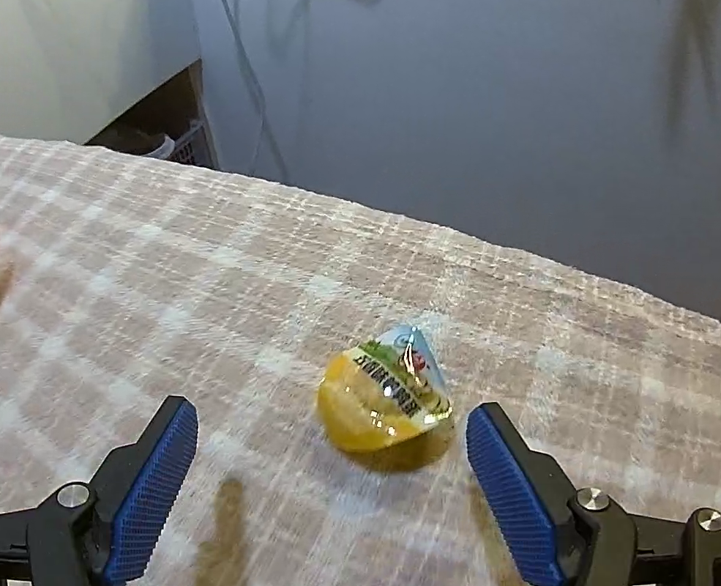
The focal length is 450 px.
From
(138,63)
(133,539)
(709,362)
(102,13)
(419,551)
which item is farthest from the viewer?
(138,63)

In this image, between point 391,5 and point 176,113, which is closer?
point 391,5

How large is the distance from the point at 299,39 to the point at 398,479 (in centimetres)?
61.6

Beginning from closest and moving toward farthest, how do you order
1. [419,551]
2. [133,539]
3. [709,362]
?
[133,539]
[419,551]
[709,362]

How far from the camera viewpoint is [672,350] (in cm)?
16.0

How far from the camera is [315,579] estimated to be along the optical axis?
118 mm

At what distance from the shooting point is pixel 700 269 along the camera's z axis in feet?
1.76

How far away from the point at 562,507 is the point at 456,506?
0.211 feet

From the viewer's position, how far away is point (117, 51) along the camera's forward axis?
1.633ft

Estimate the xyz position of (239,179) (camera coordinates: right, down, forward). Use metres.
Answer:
(-0.066, -0.063, 0.235)

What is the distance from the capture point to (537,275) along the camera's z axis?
0.19 m

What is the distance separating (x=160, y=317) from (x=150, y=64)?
57.3 cm

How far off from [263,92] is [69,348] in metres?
0.61

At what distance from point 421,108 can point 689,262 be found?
45.9 centimetres

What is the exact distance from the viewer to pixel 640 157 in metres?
0.48

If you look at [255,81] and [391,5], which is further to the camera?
[255,81]

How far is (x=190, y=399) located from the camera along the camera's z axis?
0.15 m

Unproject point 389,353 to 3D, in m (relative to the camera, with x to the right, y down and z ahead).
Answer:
(0.010, 0.020, 0.149)

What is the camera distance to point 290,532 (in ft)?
0.42

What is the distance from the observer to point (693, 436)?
13.7cm

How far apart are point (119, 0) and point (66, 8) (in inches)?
3.54

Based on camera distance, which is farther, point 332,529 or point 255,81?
point 255,81

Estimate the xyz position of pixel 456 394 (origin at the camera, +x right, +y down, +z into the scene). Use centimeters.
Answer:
(3.5, 3.6, 15.6)
